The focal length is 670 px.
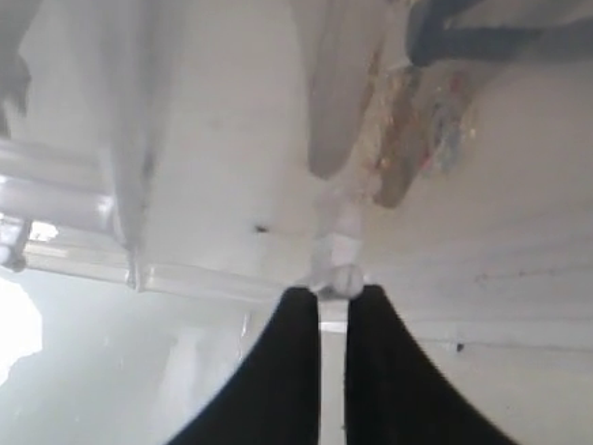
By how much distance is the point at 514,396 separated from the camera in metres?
0.27

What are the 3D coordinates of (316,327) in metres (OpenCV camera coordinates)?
(0.003, 0.016, 0.104)

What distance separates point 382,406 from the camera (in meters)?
0.08

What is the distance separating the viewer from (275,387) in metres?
0.09

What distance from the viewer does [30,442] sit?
671 mm

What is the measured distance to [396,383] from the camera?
3.38 inches

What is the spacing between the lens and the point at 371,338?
0.10 m

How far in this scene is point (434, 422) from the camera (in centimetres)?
7.7

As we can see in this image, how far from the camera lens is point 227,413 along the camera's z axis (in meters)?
0.08

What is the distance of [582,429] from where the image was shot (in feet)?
0.73

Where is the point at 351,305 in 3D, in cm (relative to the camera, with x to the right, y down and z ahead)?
(0.9, 1.3, 11.0)
